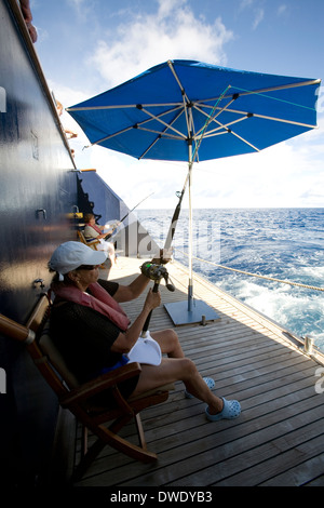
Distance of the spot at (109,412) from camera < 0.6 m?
No.
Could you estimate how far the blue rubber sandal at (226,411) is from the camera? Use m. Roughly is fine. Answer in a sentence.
The blue rubber sandal at (226,411) appears at a camera distance of 1.4 m.
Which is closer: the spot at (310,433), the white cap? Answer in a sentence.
Of the white cap and the spot at (310,433), the one nearer the lens is the white cap.
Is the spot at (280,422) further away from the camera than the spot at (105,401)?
Yes.
